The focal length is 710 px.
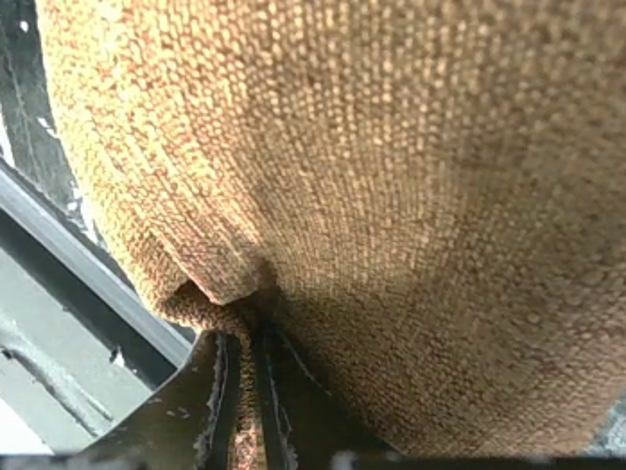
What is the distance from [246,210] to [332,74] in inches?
1.19

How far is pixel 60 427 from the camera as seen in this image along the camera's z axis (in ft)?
0.915

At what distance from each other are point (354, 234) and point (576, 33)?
4.1 centimetres

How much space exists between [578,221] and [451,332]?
0.027 metres

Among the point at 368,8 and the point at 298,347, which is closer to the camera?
the point at 368,8

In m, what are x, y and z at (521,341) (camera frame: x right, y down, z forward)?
(0.027, 0.014, 0.095)

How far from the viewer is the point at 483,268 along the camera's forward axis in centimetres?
9.0

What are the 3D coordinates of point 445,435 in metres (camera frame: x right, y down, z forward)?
(0.021, 0.031, 0.112)

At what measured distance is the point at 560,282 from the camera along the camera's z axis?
8.6 centimetres

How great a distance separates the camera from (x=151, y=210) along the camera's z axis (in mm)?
111

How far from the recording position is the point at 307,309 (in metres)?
0.114

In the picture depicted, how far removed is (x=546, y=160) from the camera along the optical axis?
0.077 metres

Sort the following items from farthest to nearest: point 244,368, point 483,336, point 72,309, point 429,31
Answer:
point 72,309 > point 244,368 > point 483,336 > point 429,31

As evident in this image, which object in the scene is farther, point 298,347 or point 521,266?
point 298,347

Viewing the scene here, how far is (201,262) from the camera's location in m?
0.115

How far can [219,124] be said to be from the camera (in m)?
0.093

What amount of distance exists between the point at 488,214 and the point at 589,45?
0.95 inches

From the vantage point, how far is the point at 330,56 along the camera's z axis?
0.078 meters

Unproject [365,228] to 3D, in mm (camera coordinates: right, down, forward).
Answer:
(7, -1, 96)

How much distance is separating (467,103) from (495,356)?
0.039 meters

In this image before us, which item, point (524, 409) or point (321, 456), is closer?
point (321, 456)

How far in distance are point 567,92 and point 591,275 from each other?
0.024 meters

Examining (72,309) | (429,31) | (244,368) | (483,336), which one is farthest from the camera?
(72,309)
